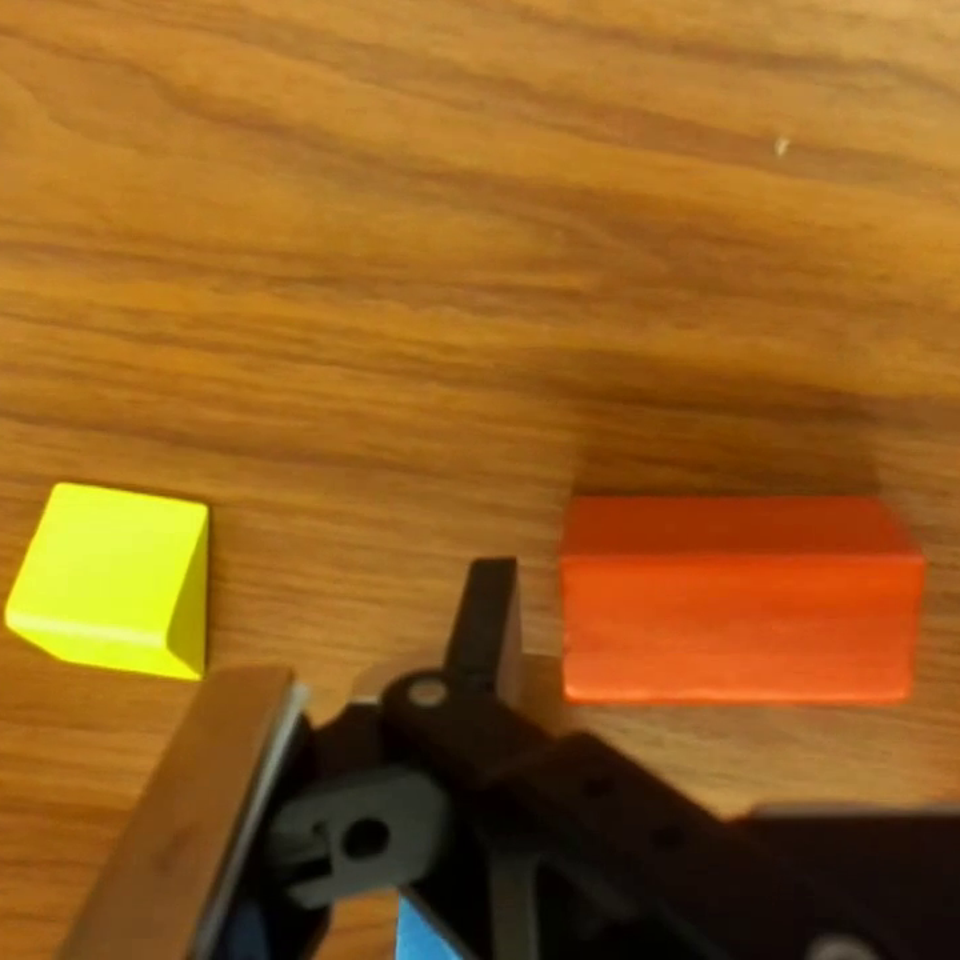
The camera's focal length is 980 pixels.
Operator: Relative to the orange block seen at <738, 595>, is the camera's pointing error a rightward one?
Robot: No.
Operator: If you edit the photo so the cube seen at <110, 591> and the orange block seen at <738, 595> trade places, would the orange block seen at <738, 595> then be on the right or left of the cube seen at <110, 591>?
Robot: Left.
Operator: Sorting the image centre and the cube seen at <110, 591> by x ascending, which comes first, the centre or the object?
Robot: The object.
